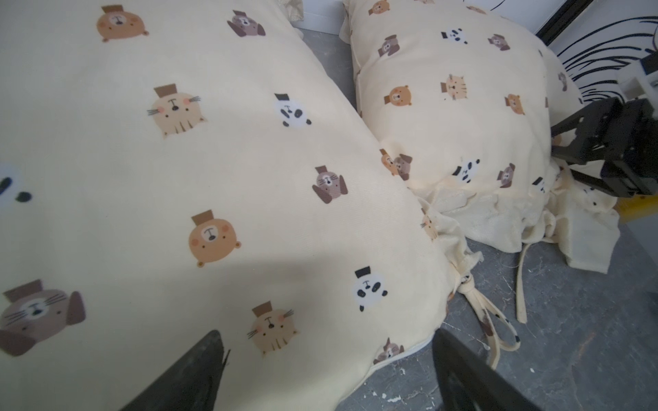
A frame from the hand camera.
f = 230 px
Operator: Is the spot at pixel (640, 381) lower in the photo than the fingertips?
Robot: yes
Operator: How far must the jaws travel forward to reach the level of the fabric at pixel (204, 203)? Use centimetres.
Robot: 7.4
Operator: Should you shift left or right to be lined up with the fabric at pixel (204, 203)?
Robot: left
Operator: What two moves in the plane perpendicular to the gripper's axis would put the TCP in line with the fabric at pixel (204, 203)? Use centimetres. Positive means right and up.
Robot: (-8.1, 2.1)
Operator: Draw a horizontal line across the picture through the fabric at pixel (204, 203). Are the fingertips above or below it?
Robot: below
